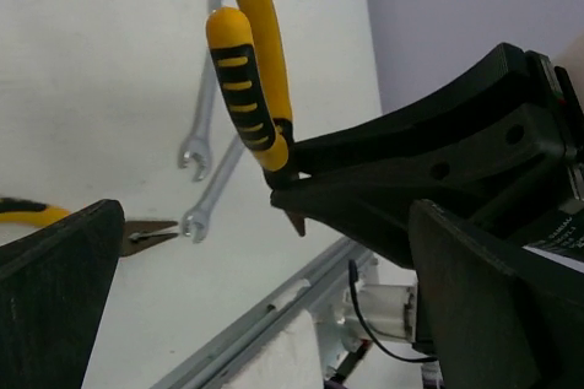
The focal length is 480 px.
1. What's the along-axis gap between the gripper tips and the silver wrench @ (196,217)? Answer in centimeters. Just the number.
11.5
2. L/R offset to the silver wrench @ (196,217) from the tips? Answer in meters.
left: 0.060
